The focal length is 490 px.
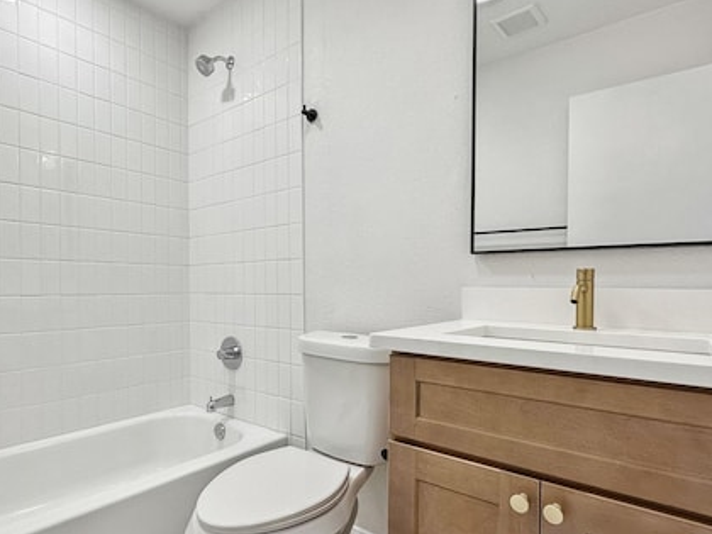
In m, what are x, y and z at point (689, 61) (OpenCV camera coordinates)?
(0.78, -0.48, 1.28)

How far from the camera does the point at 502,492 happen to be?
0.96 m

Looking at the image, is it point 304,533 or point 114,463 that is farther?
point 114,463

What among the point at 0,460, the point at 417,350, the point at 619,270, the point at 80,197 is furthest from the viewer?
the point at 80,197

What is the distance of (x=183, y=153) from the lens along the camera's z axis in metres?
2.43

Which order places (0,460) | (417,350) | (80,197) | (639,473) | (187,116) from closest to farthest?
(639,473), (417,350), (0,460), (80,197), (187,116)

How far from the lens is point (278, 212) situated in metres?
2.05

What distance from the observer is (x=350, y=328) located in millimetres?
1825

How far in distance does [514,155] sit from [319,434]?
1031 mm

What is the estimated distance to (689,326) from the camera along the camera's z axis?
1.22m

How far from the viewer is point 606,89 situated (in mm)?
1387

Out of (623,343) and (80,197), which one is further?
(80,197)

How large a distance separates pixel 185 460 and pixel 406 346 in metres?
1.59

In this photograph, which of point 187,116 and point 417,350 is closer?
point 417,350

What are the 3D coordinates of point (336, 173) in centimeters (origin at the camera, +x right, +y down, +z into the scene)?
(-8, -35, 188)

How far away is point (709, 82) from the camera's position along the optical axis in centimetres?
126

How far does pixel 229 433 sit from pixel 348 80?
152 centimetres

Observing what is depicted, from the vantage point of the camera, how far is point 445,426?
41.0 inches

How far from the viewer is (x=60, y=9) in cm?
194

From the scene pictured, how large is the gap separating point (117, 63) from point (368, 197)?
1.32m

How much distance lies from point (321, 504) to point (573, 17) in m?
1.46

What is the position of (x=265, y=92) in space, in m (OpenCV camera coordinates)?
(-0.40, -0.74, 2.12)

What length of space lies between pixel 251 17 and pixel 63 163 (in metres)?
1.01
